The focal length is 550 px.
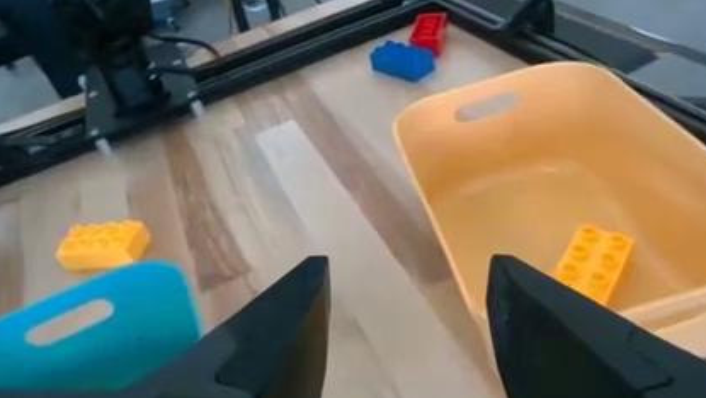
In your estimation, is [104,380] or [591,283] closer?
[591,283]

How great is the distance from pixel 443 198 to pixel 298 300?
0.325 m

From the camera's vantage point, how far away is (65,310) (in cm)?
30.1

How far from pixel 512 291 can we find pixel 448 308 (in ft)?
0.824

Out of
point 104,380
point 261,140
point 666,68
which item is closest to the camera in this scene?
point 104,380

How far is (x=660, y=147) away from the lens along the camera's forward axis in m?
0.305

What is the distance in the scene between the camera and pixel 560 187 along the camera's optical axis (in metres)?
0.385

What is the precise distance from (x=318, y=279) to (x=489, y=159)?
1.071 ft

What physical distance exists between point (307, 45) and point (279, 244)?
12.56 inches

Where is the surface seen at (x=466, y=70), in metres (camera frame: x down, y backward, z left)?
(-0.131, -0.556, -0.117)

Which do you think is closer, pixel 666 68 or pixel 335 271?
pixel 335 271

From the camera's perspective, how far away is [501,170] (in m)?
0.404

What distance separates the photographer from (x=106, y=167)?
0.564 m

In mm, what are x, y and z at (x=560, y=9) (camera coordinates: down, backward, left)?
(-927, -2638, -1015)

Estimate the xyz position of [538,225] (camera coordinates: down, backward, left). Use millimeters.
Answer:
(18, -365, -124)

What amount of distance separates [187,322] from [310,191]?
0.573 feet

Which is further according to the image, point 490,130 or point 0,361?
point 490,130

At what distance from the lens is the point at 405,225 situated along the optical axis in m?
0.398

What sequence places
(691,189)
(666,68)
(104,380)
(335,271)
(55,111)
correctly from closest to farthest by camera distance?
(691,189) → (104,380) → (335,271) → (55,111) → (666,68)

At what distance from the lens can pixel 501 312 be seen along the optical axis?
0.094 metres

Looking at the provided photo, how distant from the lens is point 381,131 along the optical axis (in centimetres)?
50.2

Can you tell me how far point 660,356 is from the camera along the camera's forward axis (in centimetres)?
6.5

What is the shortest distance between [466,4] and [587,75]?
0.332 m
